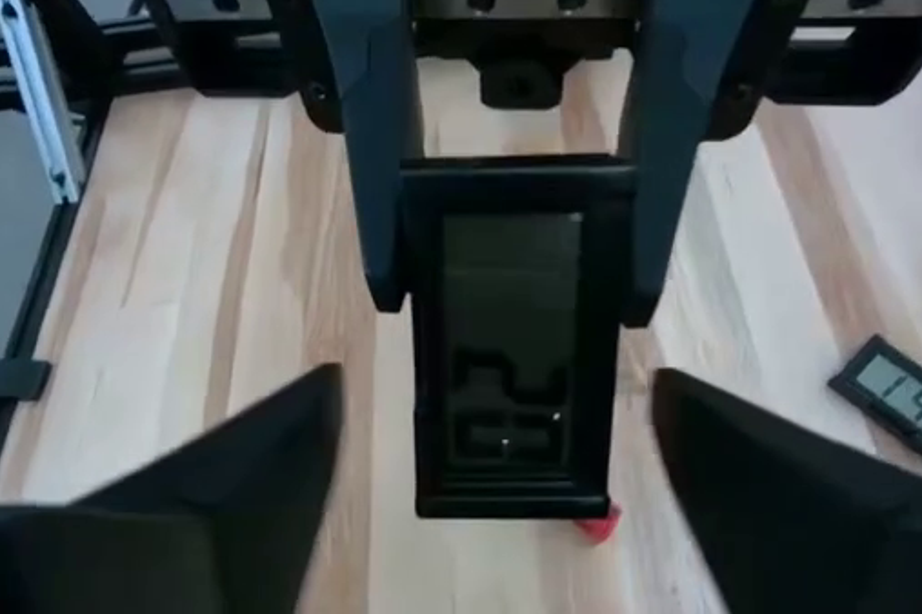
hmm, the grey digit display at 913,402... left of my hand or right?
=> right
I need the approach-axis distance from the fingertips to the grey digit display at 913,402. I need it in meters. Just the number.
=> 0.16
